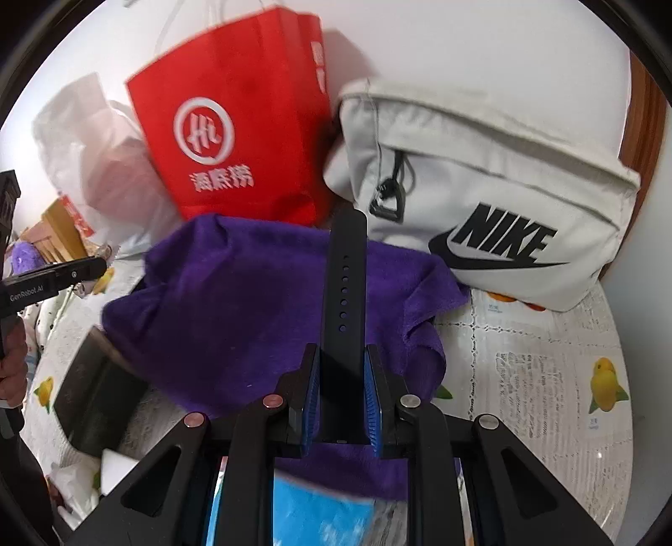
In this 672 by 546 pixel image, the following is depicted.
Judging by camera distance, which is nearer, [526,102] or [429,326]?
[429,326]

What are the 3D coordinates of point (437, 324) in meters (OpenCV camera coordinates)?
(0.088, 0.036, 0.224)

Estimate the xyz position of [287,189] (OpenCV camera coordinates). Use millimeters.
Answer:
(-61, -107, 270)

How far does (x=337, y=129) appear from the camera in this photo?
259mm

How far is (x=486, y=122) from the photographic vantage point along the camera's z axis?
14.8cm

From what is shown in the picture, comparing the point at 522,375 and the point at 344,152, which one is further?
the point at 344,152

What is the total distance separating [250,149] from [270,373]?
223 millimetres

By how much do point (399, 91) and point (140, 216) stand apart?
1.245 feet

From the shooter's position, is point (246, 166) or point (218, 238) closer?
point (246, 166)

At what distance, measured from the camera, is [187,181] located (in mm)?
279

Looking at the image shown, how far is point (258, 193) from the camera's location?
278 millimetres

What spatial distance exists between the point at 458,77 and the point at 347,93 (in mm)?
174

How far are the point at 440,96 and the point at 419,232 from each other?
0.123 metres

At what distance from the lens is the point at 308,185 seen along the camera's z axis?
268 millimetres

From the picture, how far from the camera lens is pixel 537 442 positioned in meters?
0.138

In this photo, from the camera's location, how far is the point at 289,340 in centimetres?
22.4

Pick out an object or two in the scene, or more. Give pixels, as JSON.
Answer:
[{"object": "blue packet", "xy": [323, 512]}]

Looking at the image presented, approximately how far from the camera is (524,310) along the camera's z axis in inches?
8.80
